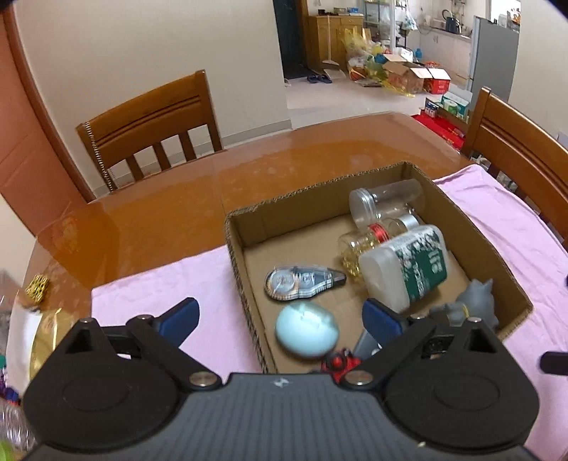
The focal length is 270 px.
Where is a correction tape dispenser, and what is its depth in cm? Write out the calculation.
Pixel: (301, 284)
Edge pixels: (264, 286), (346, 276)
Size in the image = √((346 − 264)² + (286 − 276)²) = 83 px
Actual size ≈ 8.7 cm
Distance from the camera = focal length × actual size / size in the image = 270 × 8.7 / 83 = 28.3 cm
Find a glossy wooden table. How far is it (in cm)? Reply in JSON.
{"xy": [213, 184], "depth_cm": 44.5}
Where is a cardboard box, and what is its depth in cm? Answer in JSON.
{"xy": [245, 227], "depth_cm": 30.6}
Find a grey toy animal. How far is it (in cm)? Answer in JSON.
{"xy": [469, 305], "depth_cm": 20.3}
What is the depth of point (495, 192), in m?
0.352
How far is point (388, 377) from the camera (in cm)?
6.1
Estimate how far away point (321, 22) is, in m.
2.554
